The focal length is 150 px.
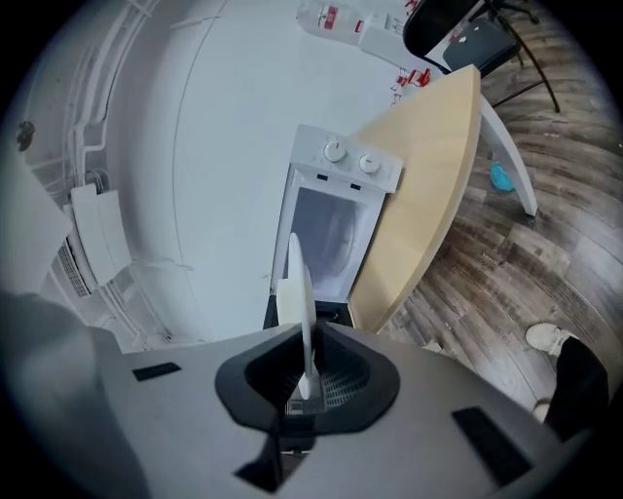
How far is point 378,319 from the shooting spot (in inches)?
11.76

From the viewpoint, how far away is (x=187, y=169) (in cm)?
90.6

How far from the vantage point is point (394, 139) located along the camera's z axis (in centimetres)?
31.2

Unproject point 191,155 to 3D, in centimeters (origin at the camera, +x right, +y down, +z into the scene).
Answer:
(-99.3, -77.3, 86.2)

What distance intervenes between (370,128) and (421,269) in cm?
56.8

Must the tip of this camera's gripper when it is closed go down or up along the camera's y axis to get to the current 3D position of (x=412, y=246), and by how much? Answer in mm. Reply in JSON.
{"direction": "up", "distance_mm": 61}

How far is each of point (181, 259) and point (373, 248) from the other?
1.842m

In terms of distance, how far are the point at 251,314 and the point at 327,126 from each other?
6.833 feet

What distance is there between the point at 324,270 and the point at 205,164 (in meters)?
1.232

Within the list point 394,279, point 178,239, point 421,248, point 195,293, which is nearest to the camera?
point 421,248

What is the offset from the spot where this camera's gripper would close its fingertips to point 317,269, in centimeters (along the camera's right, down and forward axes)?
(2.4, 2.2, 46.8)

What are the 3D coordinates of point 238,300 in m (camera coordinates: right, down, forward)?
(-0.880, 0.591, 1.578)

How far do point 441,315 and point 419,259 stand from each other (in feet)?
2.701

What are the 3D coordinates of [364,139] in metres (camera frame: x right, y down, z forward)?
(0.212, -0.460, 0.508)

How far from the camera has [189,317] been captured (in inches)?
68.01

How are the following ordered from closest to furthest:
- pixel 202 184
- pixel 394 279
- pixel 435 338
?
pixel 394 279, pixel 435 338, pixel 202 184

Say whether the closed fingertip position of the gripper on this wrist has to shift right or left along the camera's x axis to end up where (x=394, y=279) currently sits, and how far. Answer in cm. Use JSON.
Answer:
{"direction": "right", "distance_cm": 17.3}

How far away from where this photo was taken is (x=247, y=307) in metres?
1.635

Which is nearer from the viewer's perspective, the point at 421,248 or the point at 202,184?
the point at 421,248

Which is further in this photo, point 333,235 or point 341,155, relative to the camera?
point 333,235

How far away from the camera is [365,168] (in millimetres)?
259

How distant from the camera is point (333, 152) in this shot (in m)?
0.241

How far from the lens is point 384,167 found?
264mm

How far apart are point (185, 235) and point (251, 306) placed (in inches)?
42.21

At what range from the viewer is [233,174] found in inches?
38.63

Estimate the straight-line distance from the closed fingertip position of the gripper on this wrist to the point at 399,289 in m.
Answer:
0.232

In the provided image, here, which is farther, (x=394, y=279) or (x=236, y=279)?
(x=236, y=279)
